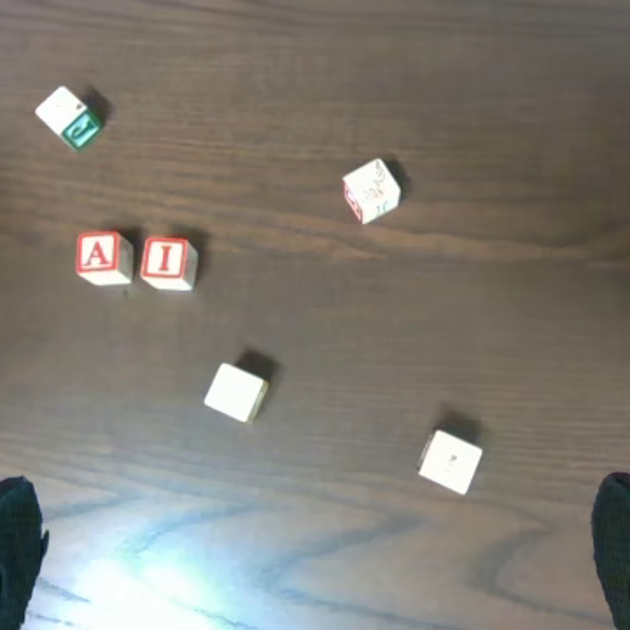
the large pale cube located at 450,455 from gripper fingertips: 28.2 centimeters
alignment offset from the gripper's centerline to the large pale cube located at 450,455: 8.8 centimeters right, then 15.9 centimeters down
